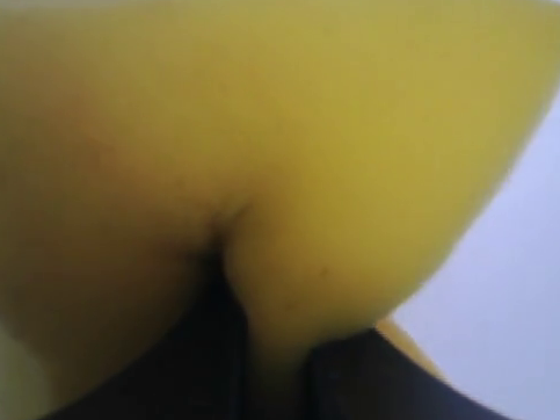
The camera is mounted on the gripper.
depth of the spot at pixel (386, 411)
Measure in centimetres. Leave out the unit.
6.8

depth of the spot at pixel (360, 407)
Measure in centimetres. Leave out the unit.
6.9

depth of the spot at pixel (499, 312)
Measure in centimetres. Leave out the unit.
16.1

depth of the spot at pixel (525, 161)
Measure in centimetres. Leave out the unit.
14.9

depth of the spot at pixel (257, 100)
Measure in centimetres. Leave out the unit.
12.0

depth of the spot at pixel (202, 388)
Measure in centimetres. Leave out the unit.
7.2

